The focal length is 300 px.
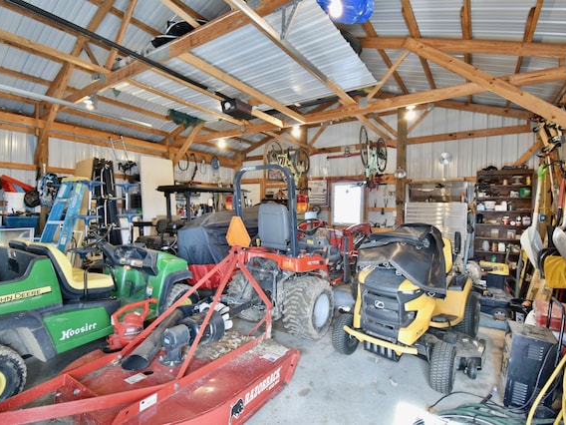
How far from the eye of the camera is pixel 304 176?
435 inches

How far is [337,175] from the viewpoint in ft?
35.6

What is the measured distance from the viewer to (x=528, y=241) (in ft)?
16.4

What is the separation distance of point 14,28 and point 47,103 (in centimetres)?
252

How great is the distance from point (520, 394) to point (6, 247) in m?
4.54

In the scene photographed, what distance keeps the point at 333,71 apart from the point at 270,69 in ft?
2.94

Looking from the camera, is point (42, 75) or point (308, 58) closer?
point (308, 58)

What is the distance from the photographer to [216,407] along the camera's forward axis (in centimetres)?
179

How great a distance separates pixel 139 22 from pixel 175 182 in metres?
5.64

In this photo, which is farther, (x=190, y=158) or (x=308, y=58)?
(x=190, y=158)

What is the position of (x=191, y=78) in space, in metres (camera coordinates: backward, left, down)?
(-4.57, 1.38, -2.03)

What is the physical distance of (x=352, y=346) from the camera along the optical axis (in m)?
3.13

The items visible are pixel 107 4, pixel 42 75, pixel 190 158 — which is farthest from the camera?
pixel 190 158

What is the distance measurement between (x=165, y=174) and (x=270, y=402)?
842cm

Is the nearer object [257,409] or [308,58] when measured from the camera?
[257,409]

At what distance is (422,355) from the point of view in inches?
107

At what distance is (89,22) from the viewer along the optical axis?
498 cm

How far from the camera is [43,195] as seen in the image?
5157 millimetres

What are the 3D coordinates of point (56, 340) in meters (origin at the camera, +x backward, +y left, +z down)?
(-2.48, 1.87, 1.06)

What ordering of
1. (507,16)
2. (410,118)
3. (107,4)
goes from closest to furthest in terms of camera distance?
1. (507,16)
2. (107,4)
3. (410,118)

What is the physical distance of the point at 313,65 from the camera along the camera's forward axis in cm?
405

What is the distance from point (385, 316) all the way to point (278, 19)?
3.20 metres

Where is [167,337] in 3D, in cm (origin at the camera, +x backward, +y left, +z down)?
(-215, 82, 89)
